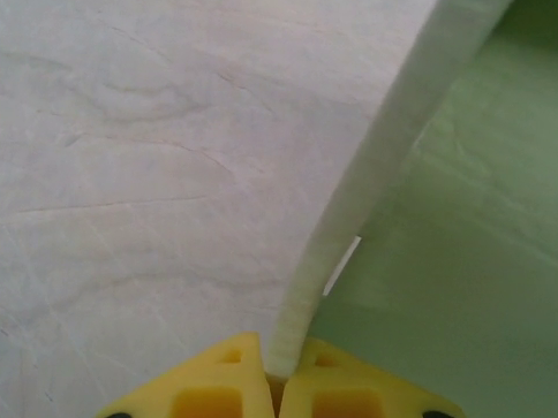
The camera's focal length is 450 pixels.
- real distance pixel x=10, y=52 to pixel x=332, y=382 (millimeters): 327
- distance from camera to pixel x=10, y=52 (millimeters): 301
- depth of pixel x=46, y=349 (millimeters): 208
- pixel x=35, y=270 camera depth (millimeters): 227
